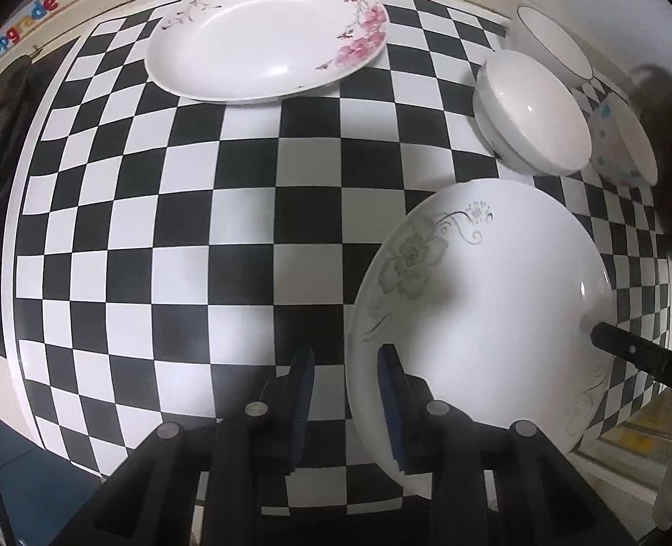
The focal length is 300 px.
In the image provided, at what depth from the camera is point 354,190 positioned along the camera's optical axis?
193 mm

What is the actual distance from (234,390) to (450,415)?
0.478 ft

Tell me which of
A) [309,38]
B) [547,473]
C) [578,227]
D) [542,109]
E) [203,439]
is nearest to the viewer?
[547,473]

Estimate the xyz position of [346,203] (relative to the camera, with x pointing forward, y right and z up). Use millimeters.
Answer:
(191, 7, 46)

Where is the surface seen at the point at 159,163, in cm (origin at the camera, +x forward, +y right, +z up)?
(18.0, -13.1, 8.0)

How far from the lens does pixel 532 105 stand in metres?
0.165

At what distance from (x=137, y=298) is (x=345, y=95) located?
213mm

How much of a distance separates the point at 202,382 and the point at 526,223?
0.745ft

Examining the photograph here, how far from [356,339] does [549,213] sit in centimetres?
14.0

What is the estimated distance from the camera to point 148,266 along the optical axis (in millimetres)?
173

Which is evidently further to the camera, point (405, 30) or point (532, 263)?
point (405, 30)

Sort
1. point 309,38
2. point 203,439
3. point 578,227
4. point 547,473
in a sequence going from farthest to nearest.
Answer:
point 309,38 > point 578,227 > point 203,439 > point 547,473

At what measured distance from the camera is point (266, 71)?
0.193 meters

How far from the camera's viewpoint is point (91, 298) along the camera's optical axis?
0.543 feet

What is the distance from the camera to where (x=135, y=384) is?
16.5cm

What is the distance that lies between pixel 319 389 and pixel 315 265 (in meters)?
0.079

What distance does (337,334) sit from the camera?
18.3cm

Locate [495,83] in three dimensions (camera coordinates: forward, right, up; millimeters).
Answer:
(156, 113, 136)

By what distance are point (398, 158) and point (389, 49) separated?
0.120m

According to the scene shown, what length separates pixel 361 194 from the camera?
0.193 meters

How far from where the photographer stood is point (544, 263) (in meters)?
0.155

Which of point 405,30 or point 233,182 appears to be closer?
point 233,182

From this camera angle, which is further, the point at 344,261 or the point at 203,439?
the point at 344,261
